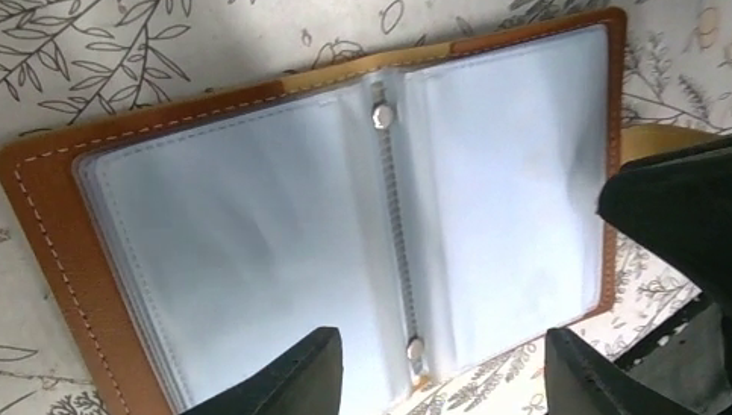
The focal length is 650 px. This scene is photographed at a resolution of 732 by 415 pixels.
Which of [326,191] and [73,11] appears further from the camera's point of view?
[326,191]

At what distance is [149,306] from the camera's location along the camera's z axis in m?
0.154

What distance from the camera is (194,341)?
0.161 meters

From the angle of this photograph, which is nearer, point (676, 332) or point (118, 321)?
point (118, 321)

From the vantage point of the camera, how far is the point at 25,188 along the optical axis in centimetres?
13.9

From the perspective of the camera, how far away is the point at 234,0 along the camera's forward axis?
14.6cm

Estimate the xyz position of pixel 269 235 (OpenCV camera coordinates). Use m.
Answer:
(-0.023, 0.007, 0.160)

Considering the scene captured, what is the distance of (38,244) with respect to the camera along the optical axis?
0.471 feet

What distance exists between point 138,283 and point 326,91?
0.199ft

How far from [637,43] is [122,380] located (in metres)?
0.174

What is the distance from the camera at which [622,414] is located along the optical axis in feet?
0.277

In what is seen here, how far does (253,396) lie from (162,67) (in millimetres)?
77

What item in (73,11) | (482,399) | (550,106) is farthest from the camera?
(482,399)

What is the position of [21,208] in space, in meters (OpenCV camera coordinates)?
(-0.068, 0.001, 0.140)

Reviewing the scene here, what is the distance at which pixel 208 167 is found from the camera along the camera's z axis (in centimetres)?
15.0

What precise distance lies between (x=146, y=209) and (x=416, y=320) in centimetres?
8.0

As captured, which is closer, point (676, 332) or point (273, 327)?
point (273, 327)

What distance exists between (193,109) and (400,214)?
2.28 inches

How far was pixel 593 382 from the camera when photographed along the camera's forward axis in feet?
0.325

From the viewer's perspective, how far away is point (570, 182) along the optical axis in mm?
192

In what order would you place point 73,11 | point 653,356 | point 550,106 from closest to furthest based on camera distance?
1. point 73,11
2. point 550,106
3. point 653,356

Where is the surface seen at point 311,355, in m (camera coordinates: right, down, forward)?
(-0.010, 0.027, 0.122)

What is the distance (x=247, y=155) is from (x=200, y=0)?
0.109 ft
